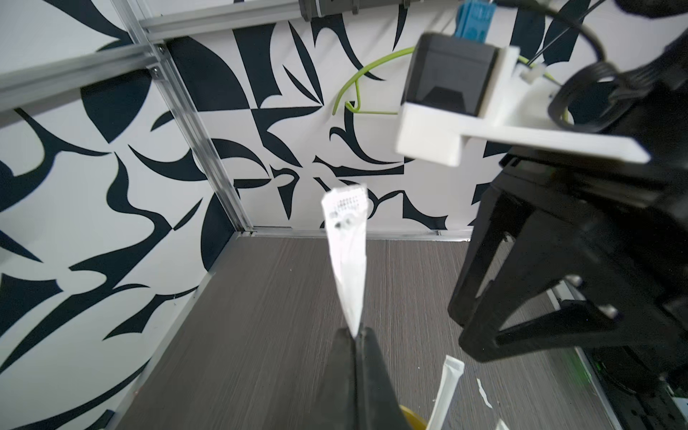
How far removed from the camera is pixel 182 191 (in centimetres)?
53.5

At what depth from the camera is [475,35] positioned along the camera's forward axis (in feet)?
0.34

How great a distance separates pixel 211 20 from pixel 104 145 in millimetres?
265

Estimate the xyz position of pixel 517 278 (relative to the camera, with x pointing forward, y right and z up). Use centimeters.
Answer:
(10.7, 7.4, -3.0)

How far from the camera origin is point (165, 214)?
0.49 meters

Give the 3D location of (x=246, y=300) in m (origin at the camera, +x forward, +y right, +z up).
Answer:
(0.512, -0.223, -0.189)

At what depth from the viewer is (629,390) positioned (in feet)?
1.05

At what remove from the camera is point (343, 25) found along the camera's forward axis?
1.338 feet

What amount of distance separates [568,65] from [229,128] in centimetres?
65.7

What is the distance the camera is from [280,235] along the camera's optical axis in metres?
0.65

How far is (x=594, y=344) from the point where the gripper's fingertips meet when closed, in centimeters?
10.7

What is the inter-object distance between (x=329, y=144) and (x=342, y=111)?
0.08m

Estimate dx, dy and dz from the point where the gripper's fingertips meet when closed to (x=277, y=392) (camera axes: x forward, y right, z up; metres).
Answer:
(0.284, -0.116, -0.226)

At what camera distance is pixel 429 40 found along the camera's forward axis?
0.09m

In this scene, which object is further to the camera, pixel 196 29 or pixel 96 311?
pixel 196 29

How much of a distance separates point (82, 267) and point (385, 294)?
0.50 metres

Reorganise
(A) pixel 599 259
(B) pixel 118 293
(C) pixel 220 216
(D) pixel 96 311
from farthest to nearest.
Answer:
(C) pixel 220 216 → (B) pixel 118 293 → (D) pixel 96 311 → (A) pixel 599 259

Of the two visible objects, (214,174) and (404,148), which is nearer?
(404,148)

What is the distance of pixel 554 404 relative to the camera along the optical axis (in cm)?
33.6

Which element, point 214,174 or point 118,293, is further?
point 214,174

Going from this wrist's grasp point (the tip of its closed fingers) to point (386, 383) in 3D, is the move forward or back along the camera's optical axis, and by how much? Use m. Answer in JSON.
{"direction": "back", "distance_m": 0.032}

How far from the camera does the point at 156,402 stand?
0.39m

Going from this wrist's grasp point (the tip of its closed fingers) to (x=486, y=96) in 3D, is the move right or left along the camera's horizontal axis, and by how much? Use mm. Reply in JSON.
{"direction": "right", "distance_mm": 53}

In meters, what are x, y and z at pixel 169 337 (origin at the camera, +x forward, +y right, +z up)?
(0.468, -0.355, -0.240)

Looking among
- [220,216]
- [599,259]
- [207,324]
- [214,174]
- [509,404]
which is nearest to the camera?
[599,259]

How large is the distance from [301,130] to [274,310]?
36.0cm

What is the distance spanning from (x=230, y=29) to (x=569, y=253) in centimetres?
56.0
